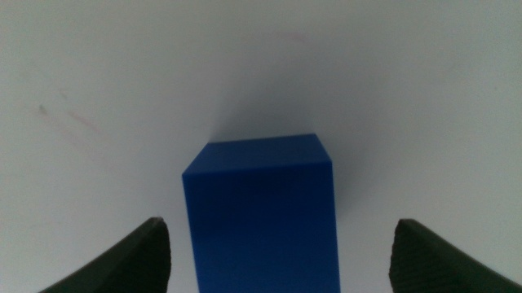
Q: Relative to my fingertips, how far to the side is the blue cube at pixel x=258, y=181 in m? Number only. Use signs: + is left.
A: 0.008
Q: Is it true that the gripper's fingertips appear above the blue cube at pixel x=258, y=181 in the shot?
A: no
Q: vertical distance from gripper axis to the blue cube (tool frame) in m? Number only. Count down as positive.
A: -0.015
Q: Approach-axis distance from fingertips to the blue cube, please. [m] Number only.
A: 0.014
